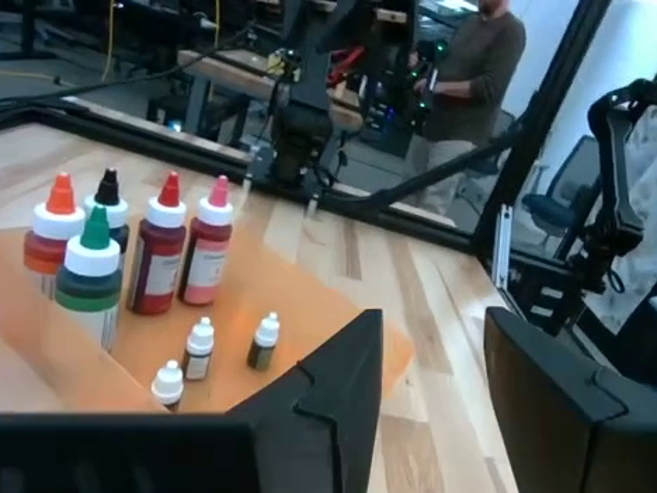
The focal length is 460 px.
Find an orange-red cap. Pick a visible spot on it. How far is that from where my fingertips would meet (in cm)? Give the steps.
Where the fingertips would meet: at (438, 331), depth ≈ 11.0 cm
Orange-red cap: at (61, 202), depth ≈ 29.2 cm
Ahead = object depth - fingertip depth = 29.2 - 11.0 = 18.2 cm
Right of the fingertips ≈ -22.8 cm
Down from the fingertips ≈ -5.1 cm
Distance = sqrt(ahead^2 + right^2 + down^2) = sqrt(18.2^2 + (-22.8)^2 + (-5.1)^2) = 29.6 cm
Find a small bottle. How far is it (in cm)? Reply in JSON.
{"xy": [201, 339], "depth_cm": 32.9}
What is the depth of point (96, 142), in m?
0.687
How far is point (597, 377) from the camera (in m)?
0.069
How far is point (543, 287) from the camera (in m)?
0.909
